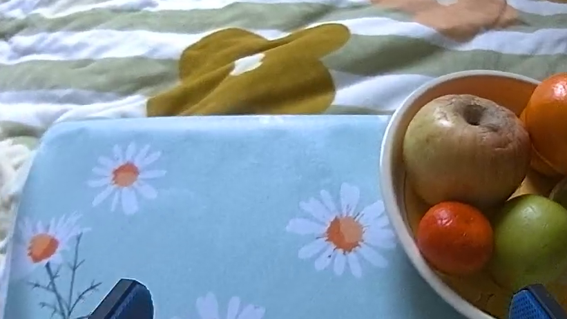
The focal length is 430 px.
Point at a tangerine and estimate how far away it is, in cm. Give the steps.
Position in the image: (453, 230)
Opposite edges: (454, 201), (454, 275)
Span in pixels = 275 - 201 = 74 px
True span ≈ 3.6 cm
Depth = focal length * true span / span in pixels = 430 * 3.6 / 74 = 20.9 cm
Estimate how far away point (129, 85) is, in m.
0.561
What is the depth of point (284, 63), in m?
0.562
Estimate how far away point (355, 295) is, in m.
0.223
